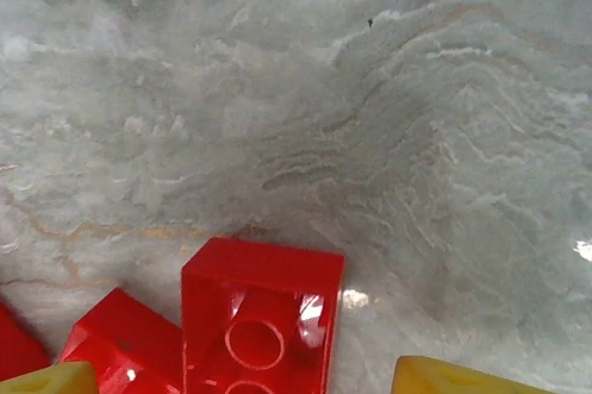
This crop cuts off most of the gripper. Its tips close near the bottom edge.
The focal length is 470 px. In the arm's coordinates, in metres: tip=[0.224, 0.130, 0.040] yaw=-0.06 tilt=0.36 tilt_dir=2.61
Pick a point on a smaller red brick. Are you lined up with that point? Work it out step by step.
Smaller red brick: at (130, 377)
Where the gripper would land: (251, 371)
Error right in the image ≈ -0.031 m
Error up in the image ≈ -0.011 m
Image right, in the arm's axes = (cos(yaw), sin(yaw)) = (cos(-0.06), sin(-0.06)) = (0.998, -0.060)
Image up, in the arm's axes = (-sin(yaw), cos(yaw)) = (0.060, 0.998)
Move = error right × image right + error up × image up = -0.031 × (0.998, -0.060) + (-0.011) × (0.060, 0.998) = (-0.032, -0.009) m
New position = tip + move = (0.224, 0.130) + (-0.032, -0.009) = (0.192, 0.121) m
Distance to move = √((-0.032)² + (-0.009)²) = 0.033 m
Lined up (within 0.02 m)? 0.033 ≥ 0.02, so no
